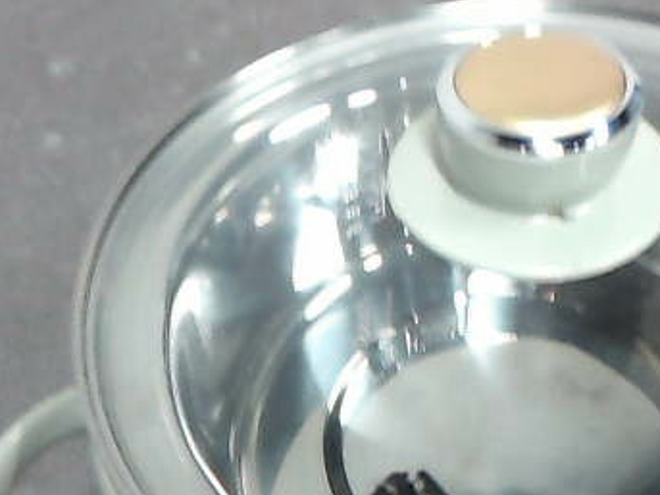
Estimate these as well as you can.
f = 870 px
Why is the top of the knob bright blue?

It isn't blue; it's tan.

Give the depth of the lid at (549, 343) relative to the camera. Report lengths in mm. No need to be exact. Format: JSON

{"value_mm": 297}

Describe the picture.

A close view of a pale green pot with a clear glass lid and a tan-topped knob, sitting on a grey surface.

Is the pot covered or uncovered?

The pot is covered with its lid.

